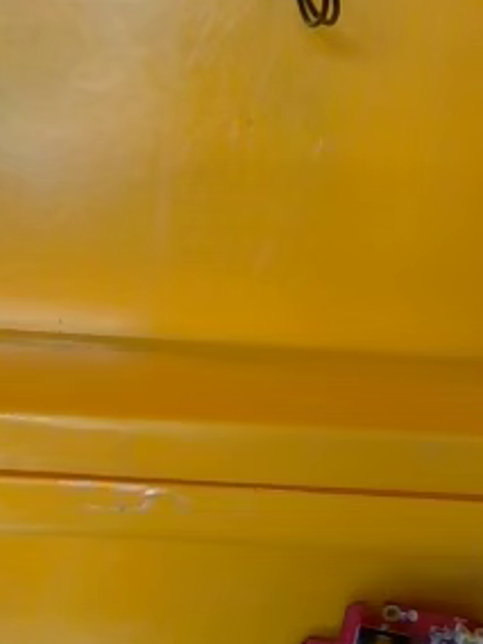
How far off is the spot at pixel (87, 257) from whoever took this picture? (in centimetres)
It's roughly 26.6 cm from the lens.
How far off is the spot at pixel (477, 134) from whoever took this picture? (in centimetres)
It's roughly 26.2 cm from the lens.
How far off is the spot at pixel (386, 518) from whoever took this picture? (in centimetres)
It's roughly 21.5 cm from the lens.
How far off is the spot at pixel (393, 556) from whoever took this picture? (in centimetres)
It's roughly 28.5 cm from the lens.
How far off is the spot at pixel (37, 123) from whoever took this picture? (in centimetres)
It's roughly 25.9 cm from the lens.
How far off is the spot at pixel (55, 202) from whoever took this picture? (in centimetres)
It's roughly 26.3 cm from the lens.
